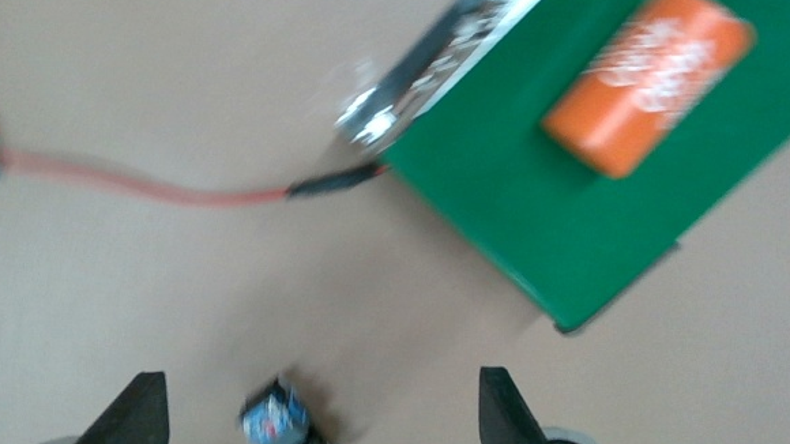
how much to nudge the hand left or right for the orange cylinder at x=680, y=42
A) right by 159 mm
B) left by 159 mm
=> A)
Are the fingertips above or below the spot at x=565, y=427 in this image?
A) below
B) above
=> B)
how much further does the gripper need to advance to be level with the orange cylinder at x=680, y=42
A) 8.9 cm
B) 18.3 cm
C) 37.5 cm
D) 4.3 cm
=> A)
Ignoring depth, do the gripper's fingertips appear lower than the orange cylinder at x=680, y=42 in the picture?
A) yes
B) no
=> A)
